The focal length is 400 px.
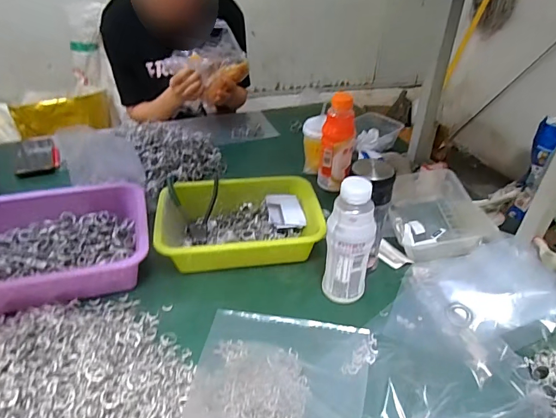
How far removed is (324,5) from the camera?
1.985 m

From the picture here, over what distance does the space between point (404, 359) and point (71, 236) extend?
541mm

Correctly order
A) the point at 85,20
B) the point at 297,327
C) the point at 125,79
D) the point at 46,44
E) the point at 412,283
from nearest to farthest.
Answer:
the point at 297,327 → the point at 412,283 → the point at 125,79 → the point at 85,20 → the point at 46,44

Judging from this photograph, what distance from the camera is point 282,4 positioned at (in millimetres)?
1915

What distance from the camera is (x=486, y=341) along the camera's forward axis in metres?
0.520

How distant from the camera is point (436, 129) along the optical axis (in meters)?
2.304

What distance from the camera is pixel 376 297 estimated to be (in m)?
0.602

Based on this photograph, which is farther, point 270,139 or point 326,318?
point 270,139

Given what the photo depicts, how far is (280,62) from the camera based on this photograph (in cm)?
207.6

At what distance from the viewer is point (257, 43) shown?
199.7 cm

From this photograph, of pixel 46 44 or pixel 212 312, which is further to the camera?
pixel 46 44

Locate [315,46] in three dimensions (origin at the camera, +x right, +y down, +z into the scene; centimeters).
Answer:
(19.7, -80.3, 207.6)

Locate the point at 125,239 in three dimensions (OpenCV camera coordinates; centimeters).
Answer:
(-24.7, 5.3, 67.1)

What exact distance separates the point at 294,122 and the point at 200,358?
743 mm

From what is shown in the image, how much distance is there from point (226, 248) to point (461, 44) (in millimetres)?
2374

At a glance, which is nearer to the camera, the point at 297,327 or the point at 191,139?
the point at 297,327

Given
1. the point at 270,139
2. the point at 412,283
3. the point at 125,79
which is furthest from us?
the point at 125,79

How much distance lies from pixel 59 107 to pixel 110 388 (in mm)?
1229

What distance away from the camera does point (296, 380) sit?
1.569 ft

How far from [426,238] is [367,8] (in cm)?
176.7

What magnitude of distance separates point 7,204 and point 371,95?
2.020 m

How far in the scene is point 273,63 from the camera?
206.8cm

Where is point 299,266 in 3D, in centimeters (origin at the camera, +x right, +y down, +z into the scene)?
(3.8, 9.9, 66.7)
